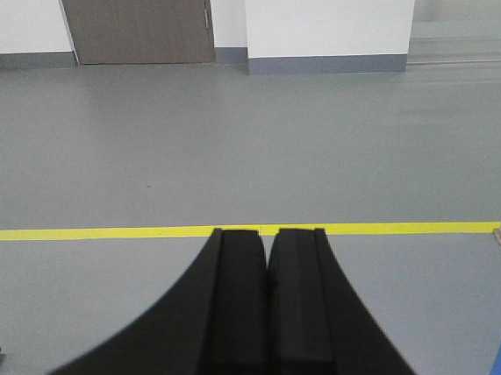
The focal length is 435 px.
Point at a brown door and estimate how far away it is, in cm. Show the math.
Position in the image: (133, 10)
Endpoints: (64, 11), (210, 11)
Apparent size = 210 − 64 = 146 px
True size ≈ 93.0 cm
Distance from the camera = focal length × true size / apparent size = 435 × 93.0 / 146 = 277.1 cm
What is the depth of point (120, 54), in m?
2.91
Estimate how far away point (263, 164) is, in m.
1.81
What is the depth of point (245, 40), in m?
2.83
